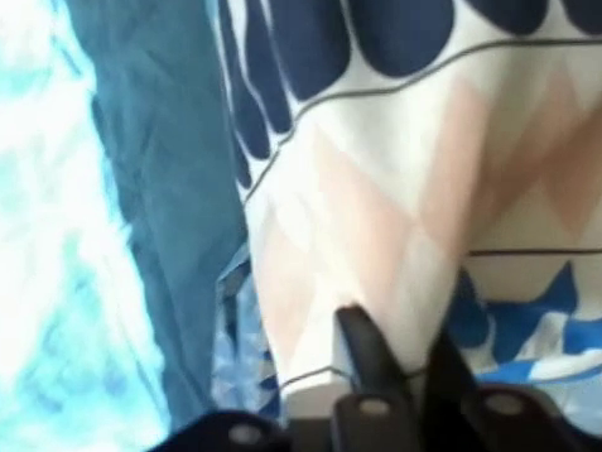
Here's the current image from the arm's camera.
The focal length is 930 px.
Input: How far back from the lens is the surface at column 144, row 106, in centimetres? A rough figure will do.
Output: 46
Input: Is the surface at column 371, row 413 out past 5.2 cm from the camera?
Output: Yes.
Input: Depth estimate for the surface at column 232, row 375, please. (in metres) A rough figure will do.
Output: 0.59
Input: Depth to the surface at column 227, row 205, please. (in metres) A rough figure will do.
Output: 0.52
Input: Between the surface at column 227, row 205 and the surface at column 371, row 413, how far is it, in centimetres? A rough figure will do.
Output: 40
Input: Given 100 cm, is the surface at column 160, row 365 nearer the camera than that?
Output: Yes.
